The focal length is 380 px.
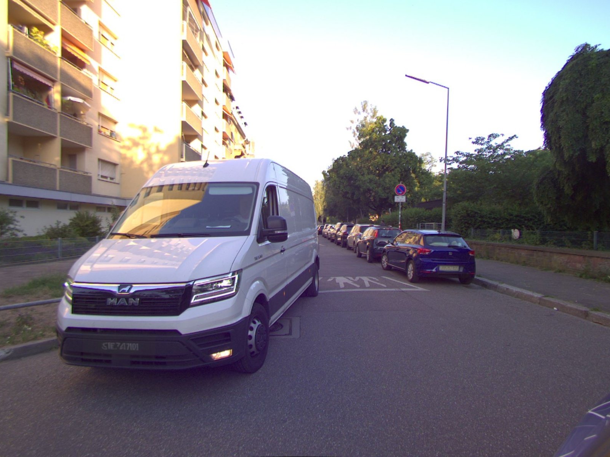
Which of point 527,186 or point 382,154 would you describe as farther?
point 382,154

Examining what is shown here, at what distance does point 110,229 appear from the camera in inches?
176

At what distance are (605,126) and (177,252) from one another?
378 inches

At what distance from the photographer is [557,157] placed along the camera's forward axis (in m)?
11.0

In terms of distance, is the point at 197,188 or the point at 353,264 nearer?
the point at 197,188

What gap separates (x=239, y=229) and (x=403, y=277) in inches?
311

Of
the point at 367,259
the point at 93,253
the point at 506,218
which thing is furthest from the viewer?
the point at 506,218

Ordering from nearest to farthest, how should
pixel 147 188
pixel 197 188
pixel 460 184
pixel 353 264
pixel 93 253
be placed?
pixel 93 253
pixel 197 188
pixel 147 188
pixel 353 264
pixel 460 184

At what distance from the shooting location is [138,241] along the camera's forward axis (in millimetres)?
3943

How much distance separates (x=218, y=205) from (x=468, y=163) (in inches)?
819

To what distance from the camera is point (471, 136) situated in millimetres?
18661

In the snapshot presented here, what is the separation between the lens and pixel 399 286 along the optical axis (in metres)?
9.52

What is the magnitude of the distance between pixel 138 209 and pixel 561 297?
7.83 meters

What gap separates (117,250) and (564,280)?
10.2 metres

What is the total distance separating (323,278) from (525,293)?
4.92m

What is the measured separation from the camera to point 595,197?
38.7ft

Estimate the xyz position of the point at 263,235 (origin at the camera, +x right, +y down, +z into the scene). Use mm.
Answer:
(-486, 82, 4361)

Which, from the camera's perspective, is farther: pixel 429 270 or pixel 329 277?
pixel 329 277

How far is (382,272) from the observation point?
39.2ft

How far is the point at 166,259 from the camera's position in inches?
139

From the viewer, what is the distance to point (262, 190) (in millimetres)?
5338

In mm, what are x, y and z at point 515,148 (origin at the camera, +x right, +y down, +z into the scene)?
(11080, -4084, 20176)

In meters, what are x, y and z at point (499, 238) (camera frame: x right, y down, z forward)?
(8.15, 0.39, 16.10)
